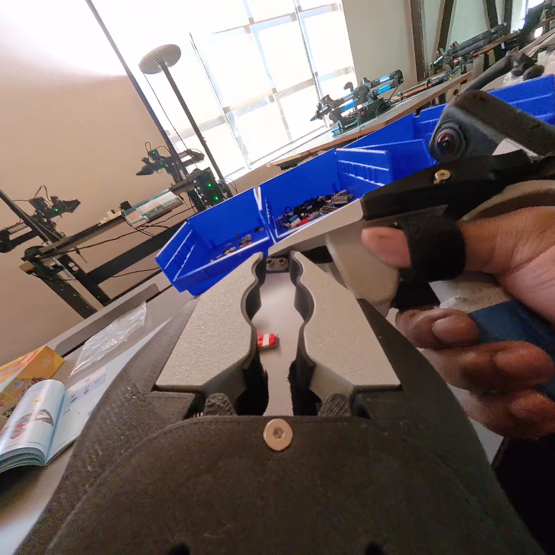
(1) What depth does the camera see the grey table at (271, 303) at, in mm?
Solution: roughly 337 mm
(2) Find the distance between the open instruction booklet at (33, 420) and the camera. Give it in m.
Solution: roughly 0.277 m
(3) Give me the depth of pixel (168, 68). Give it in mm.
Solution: roughly 2121 mm
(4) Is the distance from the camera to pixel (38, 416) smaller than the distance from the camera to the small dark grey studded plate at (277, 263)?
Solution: nope
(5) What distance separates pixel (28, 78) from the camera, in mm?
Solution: roughly 1773 mm
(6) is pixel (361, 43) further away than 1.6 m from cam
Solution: yep
